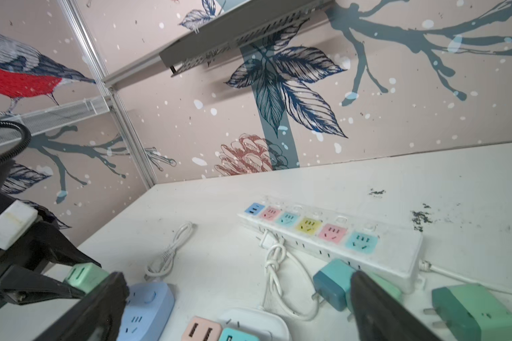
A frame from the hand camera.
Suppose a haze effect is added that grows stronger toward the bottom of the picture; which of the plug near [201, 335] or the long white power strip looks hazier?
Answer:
the plug
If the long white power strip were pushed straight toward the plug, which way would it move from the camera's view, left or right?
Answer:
left
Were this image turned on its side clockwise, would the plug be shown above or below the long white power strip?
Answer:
above
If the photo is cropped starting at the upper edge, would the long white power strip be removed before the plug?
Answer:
yes
